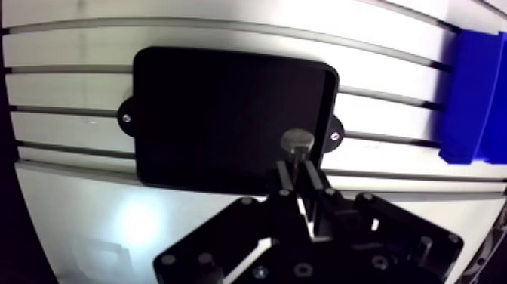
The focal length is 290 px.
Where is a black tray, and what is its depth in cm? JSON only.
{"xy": [210, 113], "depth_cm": 28.5}
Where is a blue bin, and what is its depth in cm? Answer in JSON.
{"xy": [471, 98], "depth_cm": 24.6}
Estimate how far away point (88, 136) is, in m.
0.30
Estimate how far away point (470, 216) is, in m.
0.36
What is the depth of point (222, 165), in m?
0.31
